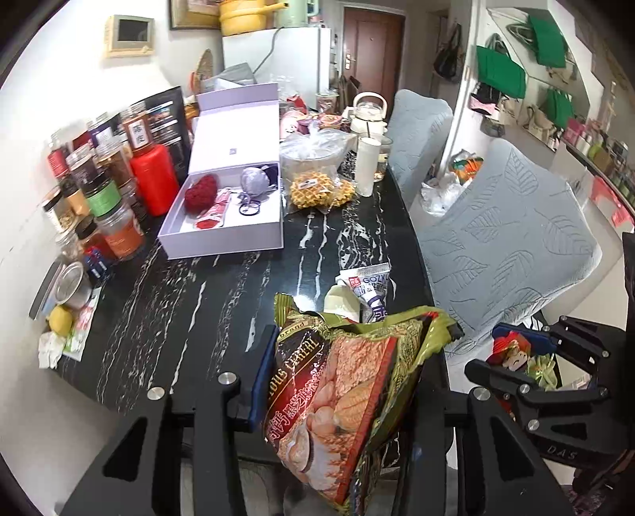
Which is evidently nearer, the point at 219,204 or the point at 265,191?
the point at 219,204

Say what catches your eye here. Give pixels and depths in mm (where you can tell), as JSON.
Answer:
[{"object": "open lavender box", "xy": [222, 222]}, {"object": "white cup", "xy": [367, 165], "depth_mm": 470}, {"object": "red knitted heart", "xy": [201, 193], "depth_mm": 444}, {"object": "red canister", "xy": [155, 179], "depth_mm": 419}, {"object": "black marble table", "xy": [191, 310], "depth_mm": 334}, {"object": "grey pouch", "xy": [254, 181], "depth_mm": 469}]

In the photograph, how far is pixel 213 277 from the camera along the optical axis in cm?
37.4

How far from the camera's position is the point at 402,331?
0.229 feet

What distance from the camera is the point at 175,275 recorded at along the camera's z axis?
37.4 centimetres

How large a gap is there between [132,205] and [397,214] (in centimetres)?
56.8

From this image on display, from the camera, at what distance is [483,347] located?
1.434 feet

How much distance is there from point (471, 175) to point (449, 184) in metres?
0.274

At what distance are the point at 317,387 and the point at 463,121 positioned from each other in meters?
2.165

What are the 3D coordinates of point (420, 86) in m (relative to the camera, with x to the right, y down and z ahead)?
(1.384, -2.427, 2.346)

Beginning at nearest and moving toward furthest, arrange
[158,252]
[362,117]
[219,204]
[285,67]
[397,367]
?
1. [397,367]
2. [158,252]
3. [219,204]
4. [362,117]
5. [285,67]

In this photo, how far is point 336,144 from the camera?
1.568ft

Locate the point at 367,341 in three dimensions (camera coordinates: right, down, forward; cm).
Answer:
(1.6, 2.3, 7.4)

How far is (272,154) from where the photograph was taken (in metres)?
0.509

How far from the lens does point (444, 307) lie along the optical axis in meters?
0.546

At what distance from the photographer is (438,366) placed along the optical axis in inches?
11.25

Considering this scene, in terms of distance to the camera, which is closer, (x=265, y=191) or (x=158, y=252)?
(x=158, y=252)

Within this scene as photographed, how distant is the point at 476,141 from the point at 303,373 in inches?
90.72
